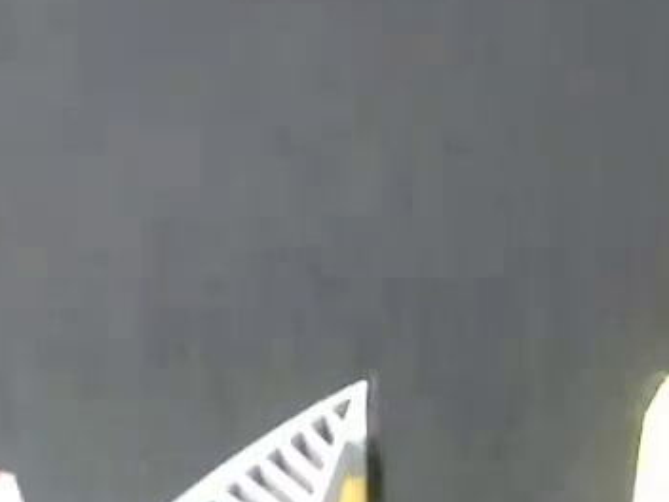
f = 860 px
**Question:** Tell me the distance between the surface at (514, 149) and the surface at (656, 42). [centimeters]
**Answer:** ~8.2 cm

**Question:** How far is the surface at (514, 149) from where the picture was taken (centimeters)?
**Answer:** ~36.1 cm

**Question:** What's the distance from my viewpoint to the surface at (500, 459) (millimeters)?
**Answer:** ~301 mm

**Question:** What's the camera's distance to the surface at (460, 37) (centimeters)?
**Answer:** ~39.4 cm

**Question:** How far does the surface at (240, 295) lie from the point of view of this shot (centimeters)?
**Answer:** ~35.5 cm

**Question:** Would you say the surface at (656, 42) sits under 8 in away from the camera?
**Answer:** no

